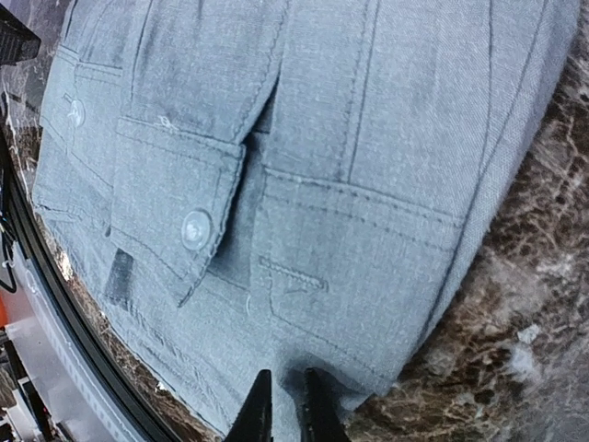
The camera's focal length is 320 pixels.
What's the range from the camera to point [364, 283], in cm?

The distance between the lens and point [364, 283] is 6.9cm.

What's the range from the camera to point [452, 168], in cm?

The distance between the lens and point [452, 168] is 5.6cm.

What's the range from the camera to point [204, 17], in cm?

The distance between the lens and point [204, 17] is 8.1cm.

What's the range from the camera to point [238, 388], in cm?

The distance between the lens and point [238, 388] is 10.9cm.

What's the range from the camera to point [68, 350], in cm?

The distance between the lens and point [68, 350] is 21.7cm.

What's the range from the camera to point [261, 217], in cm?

The distance between the lens and point [261, 217] is 8.4cm.

